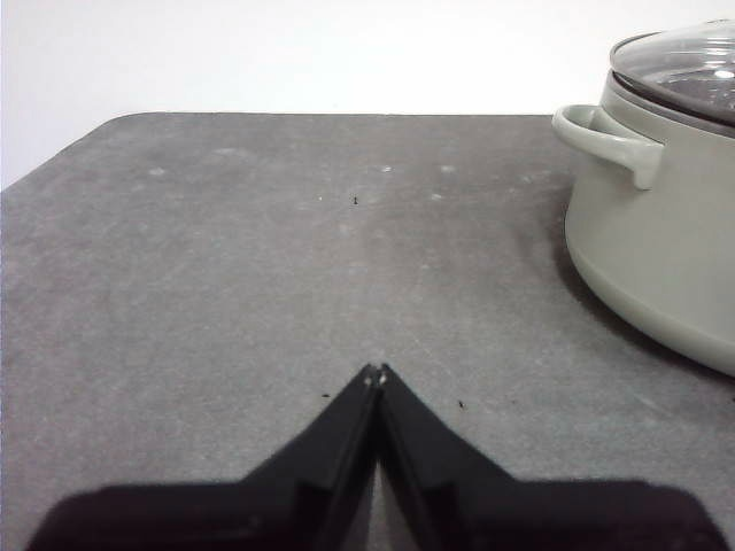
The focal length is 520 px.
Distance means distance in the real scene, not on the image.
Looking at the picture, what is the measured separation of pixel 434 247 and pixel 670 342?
0.587ft

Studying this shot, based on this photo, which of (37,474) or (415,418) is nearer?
(415,418)

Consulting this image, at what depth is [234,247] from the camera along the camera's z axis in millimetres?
411

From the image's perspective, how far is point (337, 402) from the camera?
0.107 m

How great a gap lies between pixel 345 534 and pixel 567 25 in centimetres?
72.6

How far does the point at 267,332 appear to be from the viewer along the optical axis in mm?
325

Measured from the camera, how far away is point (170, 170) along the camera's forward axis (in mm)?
542

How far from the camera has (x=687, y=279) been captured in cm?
26.4

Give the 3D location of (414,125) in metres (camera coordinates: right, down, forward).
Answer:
(0.048, -0.191, 0.662)

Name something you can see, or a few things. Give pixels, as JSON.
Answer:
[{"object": "lid", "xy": [683, 69]}]

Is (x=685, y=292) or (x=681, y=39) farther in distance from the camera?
(x=681, y=39)

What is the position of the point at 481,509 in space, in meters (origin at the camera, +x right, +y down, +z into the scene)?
(0.011, 0.024, 0.053)

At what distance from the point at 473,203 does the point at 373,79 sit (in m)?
0.308

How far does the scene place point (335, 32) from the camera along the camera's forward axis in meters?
0.666

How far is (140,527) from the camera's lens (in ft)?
0.170

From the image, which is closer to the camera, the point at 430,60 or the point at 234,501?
the point at 234,501

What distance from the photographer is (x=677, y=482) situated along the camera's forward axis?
0.237 m

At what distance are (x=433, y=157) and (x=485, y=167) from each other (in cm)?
5.8
